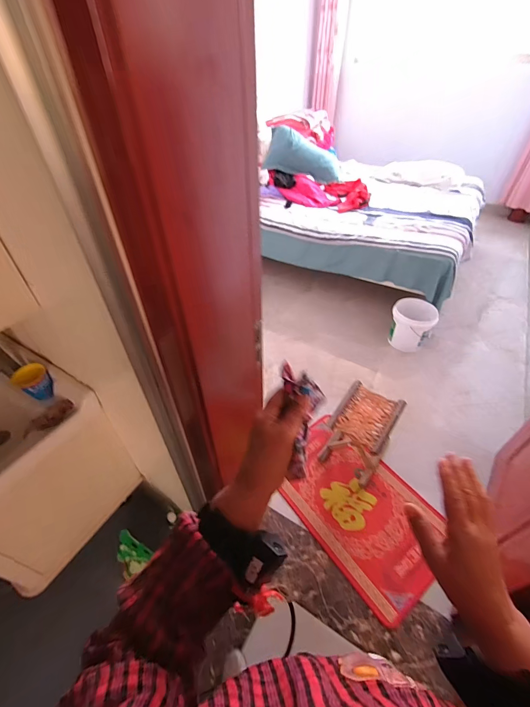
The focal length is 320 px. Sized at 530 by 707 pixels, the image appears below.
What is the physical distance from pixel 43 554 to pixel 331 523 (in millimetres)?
981

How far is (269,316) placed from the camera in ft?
7.311

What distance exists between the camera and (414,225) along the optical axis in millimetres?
1940

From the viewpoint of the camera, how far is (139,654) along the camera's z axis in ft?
0.927

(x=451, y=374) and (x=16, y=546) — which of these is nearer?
(x=16, y=546)

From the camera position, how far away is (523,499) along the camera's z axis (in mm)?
1043

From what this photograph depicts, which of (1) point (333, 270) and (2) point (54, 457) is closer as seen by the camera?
(2) point (54, 457)

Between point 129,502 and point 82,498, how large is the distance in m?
0.419

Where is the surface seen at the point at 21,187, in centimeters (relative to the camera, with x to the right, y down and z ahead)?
(-42.3, -28.8, 55.4)

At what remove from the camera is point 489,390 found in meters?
1.716

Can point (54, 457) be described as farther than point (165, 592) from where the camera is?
Yes

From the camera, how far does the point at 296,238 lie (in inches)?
84.29

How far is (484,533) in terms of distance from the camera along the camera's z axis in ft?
1.121

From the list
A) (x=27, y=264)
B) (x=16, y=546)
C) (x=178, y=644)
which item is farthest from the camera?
(x=16, y=546)

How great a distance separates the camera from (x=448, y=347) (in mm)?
1847

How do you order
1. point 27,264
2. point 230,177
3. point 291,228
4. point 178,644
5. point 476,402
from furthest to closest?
point 291,228
point 476,402
point 27,264
point 230,177
point 178,644

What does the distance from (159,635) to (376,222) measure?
7.228 feet

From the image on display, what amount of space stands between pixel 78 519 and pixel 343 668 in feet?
3.297

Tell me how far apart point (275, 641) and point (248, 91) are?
4.653 ft

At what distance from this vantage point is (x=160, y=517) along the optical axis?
1.419m

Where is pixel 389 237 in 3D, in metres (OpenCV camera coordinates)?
(0.772, -0.718, 1.972)

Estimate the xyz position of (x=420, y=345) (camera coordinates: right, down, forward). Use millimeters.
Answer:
(915, -48, 1883)

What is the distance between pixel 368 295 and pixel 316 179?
0.994 m
